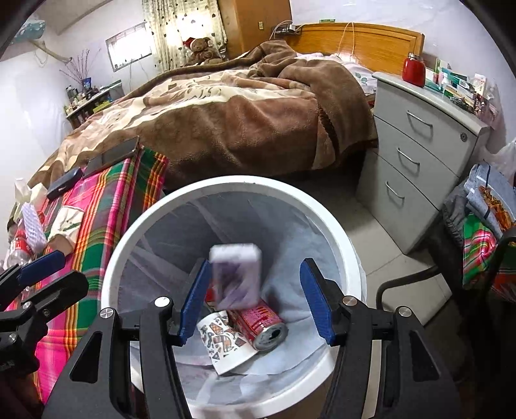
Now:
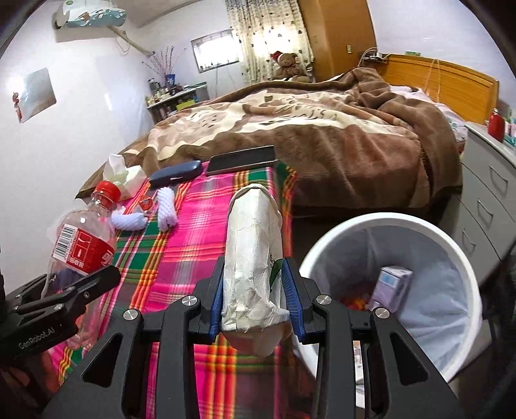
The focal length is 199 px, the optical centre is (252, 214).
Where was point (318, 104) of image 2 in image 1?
[218, 83]
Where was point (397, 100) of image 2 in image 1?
[296, 63]
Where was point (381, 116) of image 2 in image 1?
[276, 83]
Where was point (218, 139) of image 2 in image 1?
[105, 140]
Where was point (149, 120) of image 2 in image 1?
[69, 129]
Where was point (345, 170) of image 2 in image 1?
[226, 142]
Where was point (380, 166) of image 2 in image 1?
[267, 132]
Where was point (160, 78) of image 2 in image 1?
[77, 83]
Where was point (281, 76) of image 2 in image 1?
[194, 62]
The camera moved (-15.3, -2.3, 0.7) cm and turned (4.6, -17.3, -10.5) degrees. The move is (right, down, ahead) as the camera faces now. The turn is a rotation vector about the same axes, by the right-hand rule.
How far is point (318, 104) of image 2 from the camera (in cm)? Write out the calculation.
In image 1: (218, 83)
Lens distortion: too large to triangulate
Depth ≈ 94.8 cm
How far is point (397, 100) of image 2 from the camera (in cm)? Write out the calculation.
In image 1: (296, 63)
Lens distortion: too large to triangulate
Depth ≈ 59.8 cm
